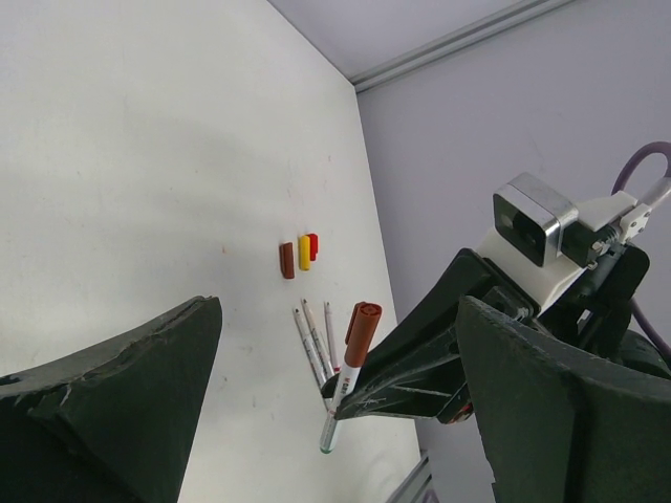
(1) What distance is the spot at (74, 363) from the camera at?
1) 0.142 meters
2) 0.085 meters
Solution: 2) 0.085 meters
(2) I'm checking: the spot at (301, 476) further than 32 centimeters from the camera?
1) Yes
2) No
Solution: 1) Yes
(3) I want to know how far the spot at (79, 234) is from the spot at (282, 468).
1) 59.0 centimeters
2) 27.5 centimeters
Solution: 2) 27.5 centimeters
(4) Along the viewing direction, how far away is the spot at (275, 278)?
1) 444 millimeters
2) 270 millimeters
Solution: 1) 444 millimeters
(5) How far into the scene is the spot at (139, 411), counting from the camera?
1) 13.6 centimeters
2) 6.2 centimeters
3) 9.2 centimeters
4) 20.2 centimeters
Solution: 3) 9.2 centimeters
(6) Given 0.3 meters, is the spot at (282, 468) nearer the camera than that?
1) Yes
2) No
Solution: 2) No
